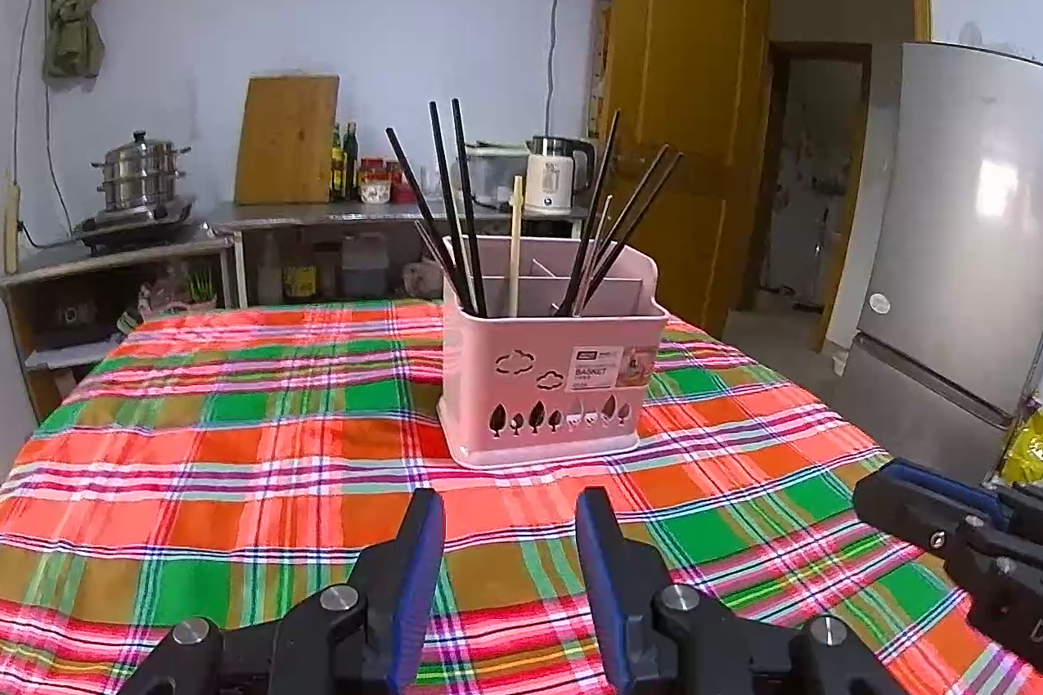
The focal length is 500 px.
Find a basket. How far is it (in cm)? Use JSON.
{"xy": [535, 387], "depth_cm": 33.0}
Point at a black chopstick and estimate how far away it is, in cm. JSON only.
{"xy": [462, 296], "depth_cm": 30.2}
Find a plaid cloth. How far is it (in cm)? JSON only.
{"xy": [217, 473], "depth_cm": 29.3}
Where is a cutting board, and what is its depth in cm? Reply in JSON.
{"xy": [285, 152], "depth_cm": 139.2}
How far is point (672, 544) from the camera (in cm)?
28.0
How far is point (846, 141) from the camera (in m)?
2.73
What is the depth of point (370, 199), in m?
1.50
